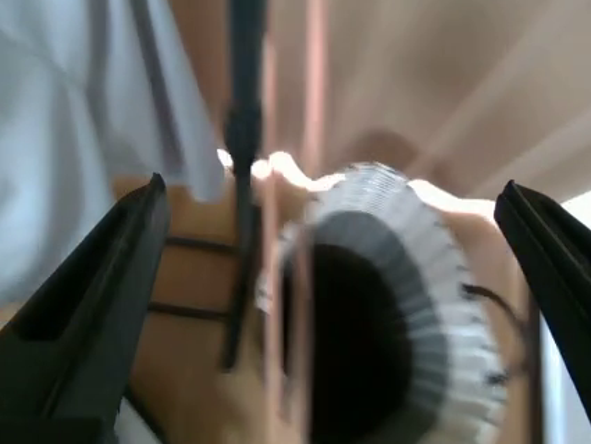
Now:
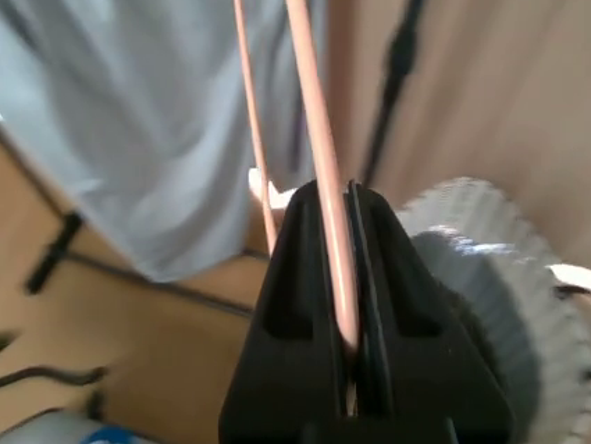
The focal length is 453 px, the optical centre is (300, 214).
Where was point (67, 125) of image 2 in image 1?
out of view
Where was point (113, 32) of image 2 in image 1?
out of view
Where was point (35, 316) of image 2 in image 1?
out of view
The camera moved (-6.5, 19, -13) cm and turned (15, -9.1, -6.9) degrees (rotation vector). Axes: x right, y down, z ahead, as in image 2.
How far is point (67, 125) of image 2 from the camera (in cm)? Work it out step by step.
Match in image 1: out of view, so can't triangulate
Depth ~ 40.8 cm
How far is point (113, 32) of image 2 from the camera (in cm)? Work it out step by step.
Match in image 1: out of view, so can't triangulate
Depth ~ 40.6 cm
